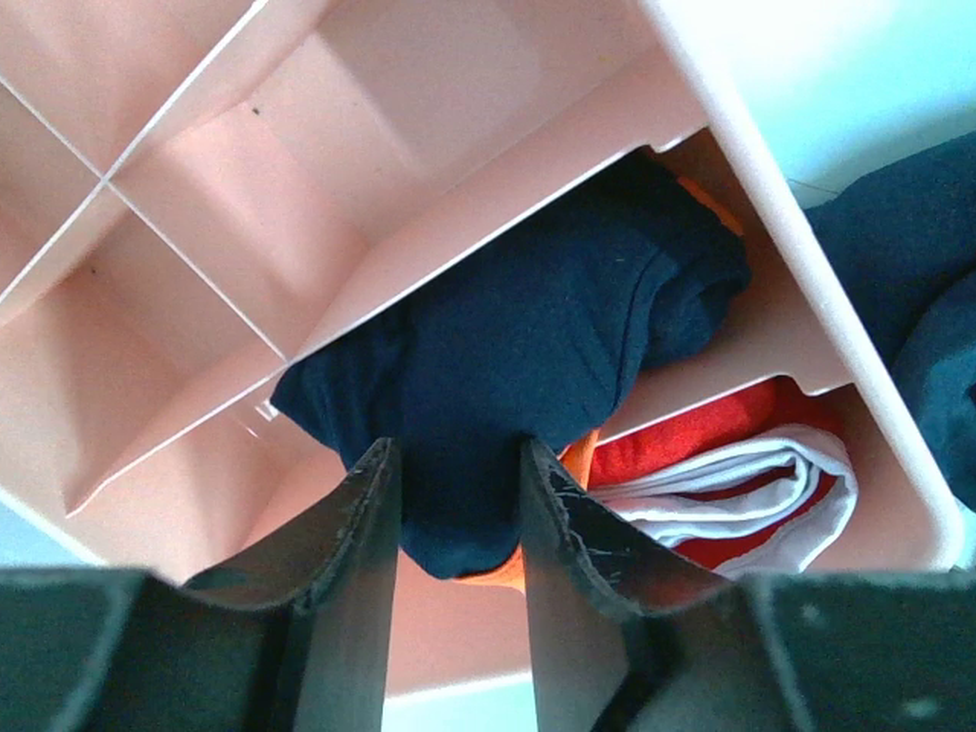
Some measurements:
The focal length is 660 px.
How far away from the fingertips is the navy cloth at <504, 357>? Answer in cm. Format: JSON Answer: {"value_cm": 2.4}
